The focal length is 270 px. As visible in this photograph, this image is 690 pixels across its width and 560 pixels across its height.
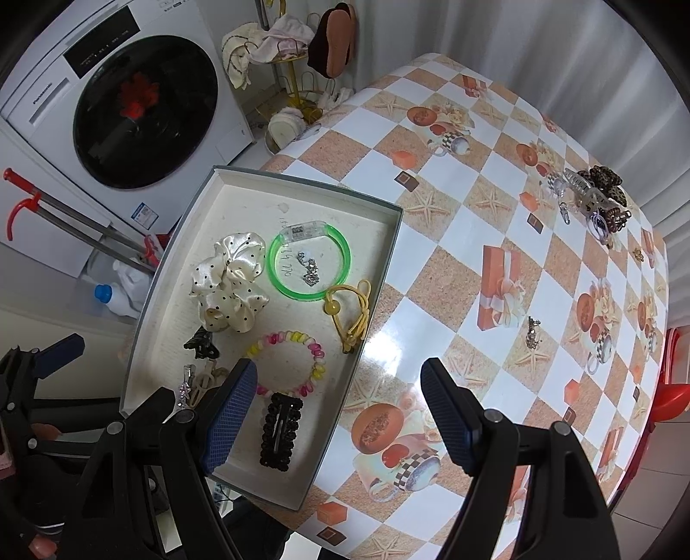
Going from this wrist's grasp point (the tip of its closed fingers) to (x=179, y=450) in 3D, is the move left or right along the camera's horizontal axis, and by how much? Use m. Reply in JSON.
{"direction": "left", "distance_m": 0.048}

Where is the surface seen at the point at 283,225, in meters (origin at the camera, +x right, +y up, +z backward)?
(-0.055, 0.069, -0.258)

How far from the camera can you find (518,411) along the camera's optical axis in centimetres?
21.1

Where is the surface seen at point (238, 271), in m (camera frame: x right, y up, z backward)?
(-0.089, 0.020, -0.226)

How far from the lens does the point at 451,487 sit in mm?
196

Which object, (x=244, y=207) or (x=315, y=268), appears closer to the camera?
(x=315, y=268)

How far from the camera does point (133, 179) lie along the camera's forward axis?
1.909 ft

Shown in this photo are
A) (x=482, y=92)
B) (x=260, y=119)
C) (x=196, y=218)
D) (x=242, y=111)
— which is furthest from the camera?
(x=260, y=119)

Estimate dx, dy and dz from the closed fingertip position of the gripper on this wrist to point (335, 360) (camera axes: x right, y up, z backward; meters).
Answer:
(-0.004, -0.023, -0.100)

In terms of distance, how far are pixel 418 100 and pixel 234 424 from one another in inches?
17.53

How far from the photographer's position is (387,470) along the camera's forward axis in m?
0.206

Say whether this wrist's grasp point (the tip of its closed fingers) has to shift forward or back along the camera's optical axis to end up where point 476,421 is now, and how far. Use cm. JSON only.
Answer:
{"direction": "back", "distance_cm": 5.7}

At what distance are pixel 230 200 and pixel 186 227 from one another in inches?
2.34

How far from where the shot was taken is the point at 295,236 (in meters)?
0.246

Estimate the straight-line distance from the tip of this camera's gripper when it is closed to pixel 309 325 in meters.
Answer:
0.111

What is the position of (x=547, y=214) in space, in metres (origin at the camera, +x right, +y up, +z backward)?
(0.282, 0.107, -0.264)

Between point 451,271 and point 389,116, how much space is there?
0.762ft

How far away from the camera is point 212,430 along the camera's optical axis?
71 millimetres

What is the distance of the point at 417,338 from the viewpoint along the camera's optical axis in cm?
23.6

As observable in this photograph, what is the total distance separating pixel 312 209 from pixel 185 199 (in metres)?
0.842

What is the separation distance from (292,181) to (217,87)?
76.9 centimetres

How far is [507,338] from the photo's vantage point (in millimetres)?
231

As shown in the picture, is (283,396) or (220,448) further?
(283,396)

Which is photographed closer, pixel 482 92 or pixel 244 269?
pixel 244 269

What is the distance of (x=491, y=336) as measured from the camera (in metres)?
0.233

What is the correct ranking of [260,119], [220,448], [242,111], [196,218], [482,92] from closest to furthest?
[220,448]
[196,218]
[482,92]
[242,111]
[260,119]

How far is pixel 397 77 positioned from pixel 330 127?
188mm
